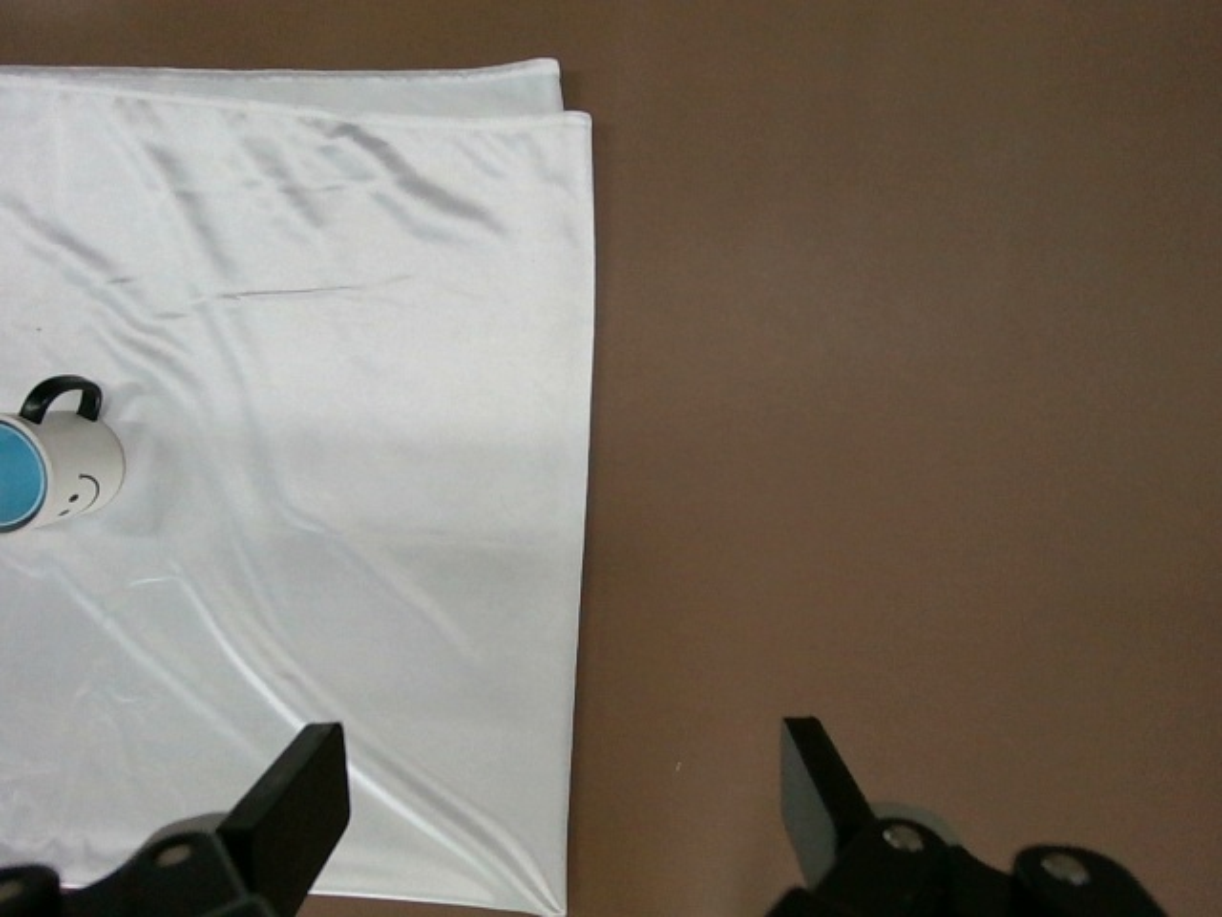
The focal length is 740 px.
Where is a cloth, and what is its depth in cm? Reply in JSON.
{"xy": [316, 277], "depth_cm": 59.0}
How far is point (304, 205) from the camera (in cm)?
58.2
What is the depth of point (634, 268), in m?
0.579
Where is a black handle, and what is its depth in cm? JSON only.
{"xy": [48, 390], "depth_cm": 56.1}
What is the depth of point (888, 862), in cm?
9.9
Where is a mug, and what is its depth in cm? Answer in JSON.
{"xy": [62, 457], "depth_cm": 55.1}
